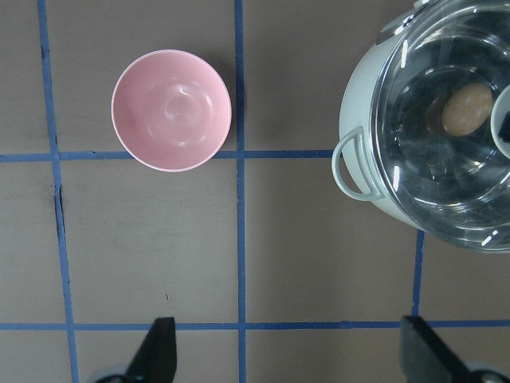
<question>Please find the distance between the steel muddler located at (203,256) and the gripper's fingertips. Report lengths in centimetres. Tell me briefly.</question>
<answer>I can't find the steel muddler in this picture.</answer>
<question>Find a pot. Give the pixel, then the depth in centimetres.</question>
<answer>(351,104), 39.7 cm</answer>
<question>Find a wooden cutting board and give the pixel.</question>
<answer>There isn't a wooden cutting board in this view.</answer>
